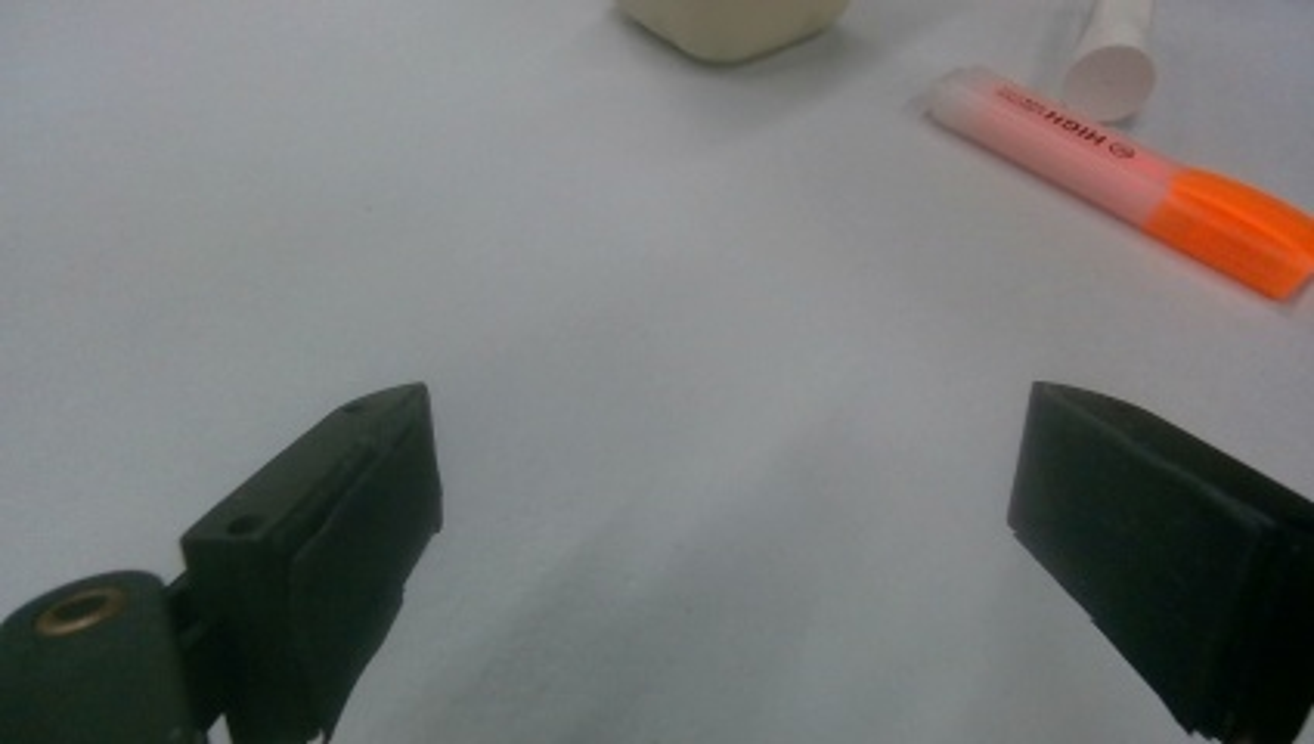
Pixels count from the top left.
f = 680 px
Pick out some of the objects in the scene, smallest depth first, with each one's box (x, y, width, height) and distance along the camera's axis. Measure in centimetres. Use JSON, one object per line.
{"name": "orange highlighter", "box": [930, 68, 384, 230], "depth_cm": 18.4}
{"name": "cream plastic object", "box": [1063, 0, 93, 121], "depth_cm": 22.6}

